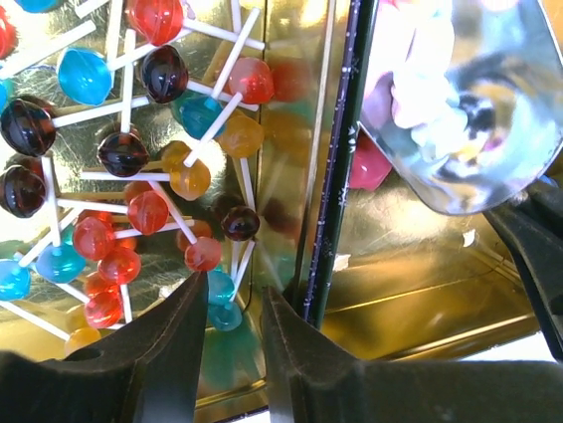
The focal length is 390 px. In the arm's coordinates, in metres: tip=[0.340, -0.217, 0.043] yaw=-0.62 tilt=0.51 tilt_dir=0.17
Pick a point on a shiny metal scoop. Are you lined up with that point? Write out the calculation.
Shiny metal scoop: at (504, 75)
Spot straight below the gripper: (219, 274)
Error right in the image ≈ 0.088 m
Error up in the image ≈ 0.076 m
Image right, in the arm's axes = (cos(yaw), sin(yaw)) = (cos(-0.62), sin(-0.62)) = (0.814, -0.581)
Image up, in the arm's axes = (-sin(yaw), cos(yaw)) = (0.581, 0.814)
Move = error right × image right + error up × image up = 0.088 × (0.814, -0.581) + 0.076 × (0.581, 0.814) = (0.116, 0.011) m
Goal = tip + move = (0.340, -0.217) + (0.116, 0.011) = (0.456, -0.206) m
Length of the move = √(0.116² + 0.011²) = 0.117 m
Lined up (within 0.02 m)? 0.117 ≥ 0.02, so no
